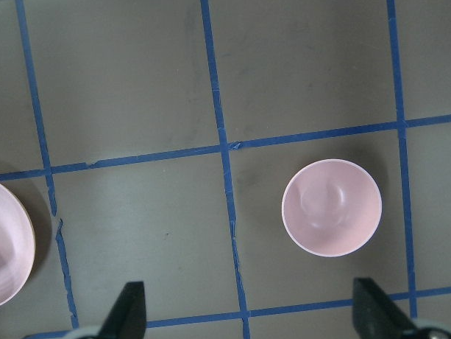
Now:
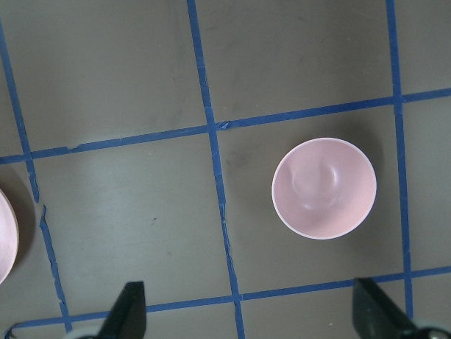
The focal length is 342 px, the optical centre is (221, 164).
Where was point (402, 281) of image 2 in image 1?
[407, 300]
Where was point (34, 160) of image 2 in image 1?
[53, 174]
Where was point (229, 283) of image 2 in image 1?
[238, 299]
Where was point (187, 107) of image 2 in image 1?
[201, 128]
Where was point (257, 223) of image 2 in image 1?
[266, 240]
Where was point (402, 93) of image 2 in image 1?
[406, 118]
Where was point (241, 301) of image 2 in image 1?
[249, 318]
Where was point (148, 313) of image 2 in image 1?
[155, 327]
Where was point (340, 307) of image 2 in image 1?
[346, 326]
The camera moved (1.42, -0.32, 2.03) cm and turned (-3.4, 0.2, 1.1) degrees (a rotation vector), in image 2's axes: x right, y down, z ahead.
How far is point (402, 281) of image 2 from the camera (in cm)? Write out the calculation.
Same point in image 1: (407, 300)
Lens distortion: small
Corrected for the turn = (407, 300) rotated by (3.4, -0.2, -1.1) degrees = (404, 273)
Shift in y = 273 − 281 = -8 px, too small to triangulate
Depth by eye ≈ 46.7 cm
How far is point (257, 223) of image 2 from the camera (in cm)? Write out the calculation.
Same point in image 1: (266, 240)
Lens distortion: small
Corrected for the turn = (266, 240) rotated by (3.4, -0.2, -1.1) degrees = (266, 218)
Shift in x = 266 − 257 = 9 px, too small to triangulate
Depth by eye ≈ 45.7 cm
